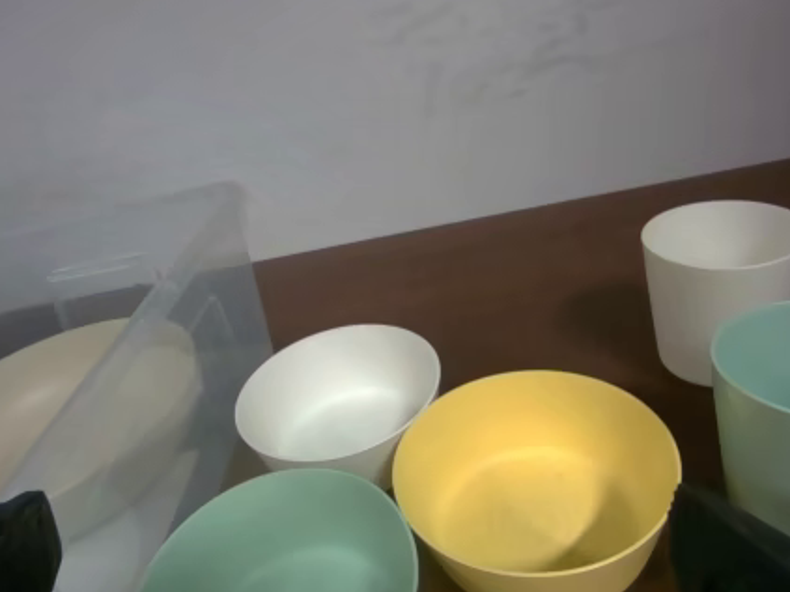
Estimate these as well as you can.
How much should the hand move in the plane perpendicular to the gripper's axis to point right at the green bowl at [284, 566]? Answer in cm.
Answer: 3.2 cm left, then 17.0 cm down
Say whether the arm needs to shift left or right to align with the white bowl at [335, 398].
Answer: Left
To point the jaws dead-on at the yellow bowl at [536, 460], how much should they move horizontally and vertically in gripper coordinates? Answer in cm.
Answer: 9.8 cm right, then 13.6 cm down
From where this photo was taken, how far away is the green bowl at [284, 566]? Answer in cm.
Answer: 29.6 cm
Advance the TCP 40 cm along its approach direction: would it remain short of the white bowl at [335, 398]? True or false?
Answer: False
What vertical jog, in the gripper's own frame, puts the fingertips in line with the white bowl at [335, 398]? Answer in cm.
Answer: 15.4 cm down
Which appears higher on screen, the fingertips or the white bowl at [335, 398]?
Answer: The white bowl at [335, 398]
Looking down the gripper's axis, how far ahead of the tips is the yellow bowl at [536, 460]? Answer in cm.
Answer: 18.3 cm
